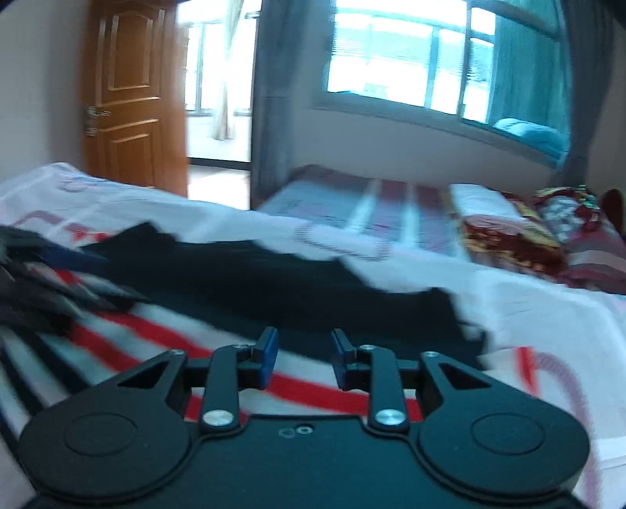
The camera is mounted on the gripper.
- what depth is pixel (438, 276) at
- Its depth is about 30.0 centimeters.
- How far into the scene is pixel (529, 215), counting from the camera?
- Estimated at 106.4 centimeters.
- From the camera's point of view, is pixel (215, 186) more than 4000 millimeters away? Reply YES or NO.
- NO
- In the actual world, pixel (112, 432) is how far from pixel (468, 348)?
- ~23.7 centimeters
